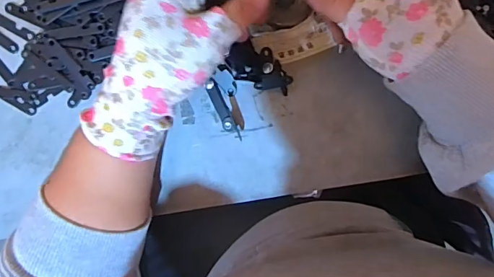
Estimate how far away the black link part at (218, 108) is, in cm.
33.9
